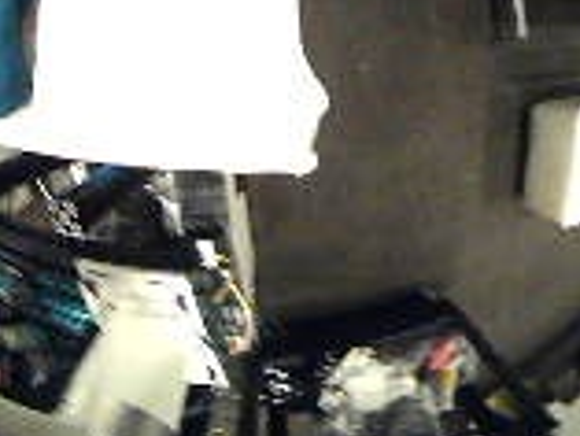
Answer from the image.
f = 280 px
Question: The surface at (x=179, y=90) or the surface at (x=404, y=249): which one is nearer the camera?
Answer: the surface at (x=179, y=90)

Question: how about the surface at (x=397, y=120), is it farther than 80 cm from the camera
Answer yes or no.
Answer: yes

Question: how about the surface at (x=445, y=120), is it farther than 160 cm from the camera
Answer yes or no.
Answer: no

Question: Depth to the surface at (x=312, y=208), please.
Answer: 115.3 cm

Question: What's the z-distance of the surface at (x=496, y=90) from the camera?
Answer: 95.2 cm

Question: Find the distance between the surface at (x=493, y=168) and the camera.
Answer: 112.4 cm

